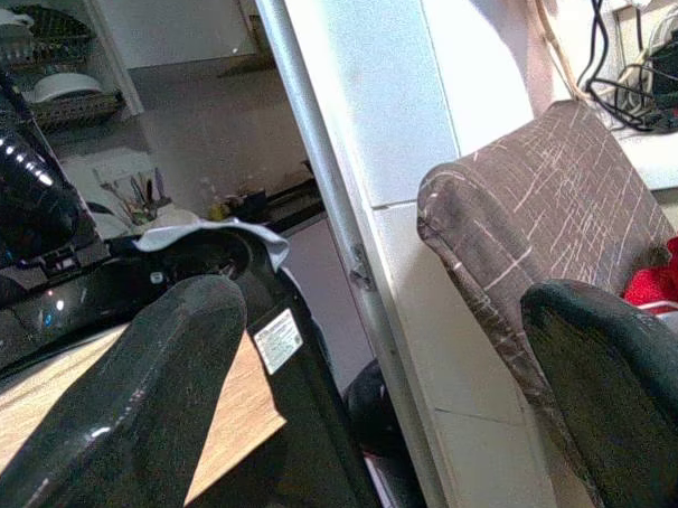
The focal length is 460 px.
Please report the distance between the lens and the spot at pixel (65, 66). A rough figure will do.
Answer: The camera is separated from the spot at pixel (65, 66) by 44 inches.
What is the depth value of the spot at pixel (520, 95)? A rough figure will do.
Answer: From the viewpoint of this photo, the spot at pixel (520, 95) is 19 inches away.
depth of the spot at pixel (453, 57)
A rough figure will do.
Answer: Seen from the camera, the spot at pixel (453, 57) lies at a depth of 16 inches.
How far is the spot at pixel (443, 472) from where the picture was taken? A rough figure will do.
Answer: The depth of the spot at pixel (443, 472) is 23 inches.
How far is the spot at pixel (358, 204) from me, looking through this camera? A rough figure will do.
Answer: Looking through the camera, the spot at pixel (358, 204) is about 19 inches away.
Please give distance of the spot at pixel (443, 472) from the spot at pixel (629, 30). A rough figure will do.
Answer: As the crow flies, the spot at pixel (443, 472) to the spot at pixel (629, 30) is 30 inches.
